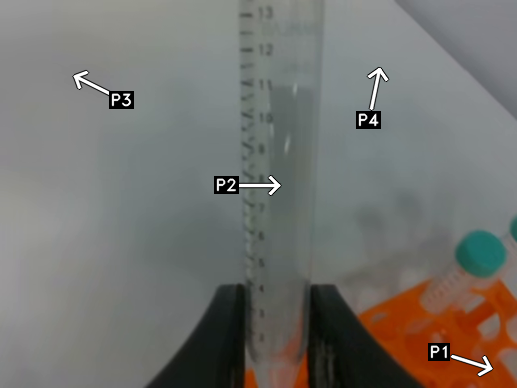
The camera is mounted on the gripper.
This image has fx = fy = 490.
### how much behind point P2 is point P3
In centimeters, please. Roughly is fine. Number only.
28

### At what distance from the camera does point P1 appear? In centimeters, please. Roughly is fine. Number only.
27

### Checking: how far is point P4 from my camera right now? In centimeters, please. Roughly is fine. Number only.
47

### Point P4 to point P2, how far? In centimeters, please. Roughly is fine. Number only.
39

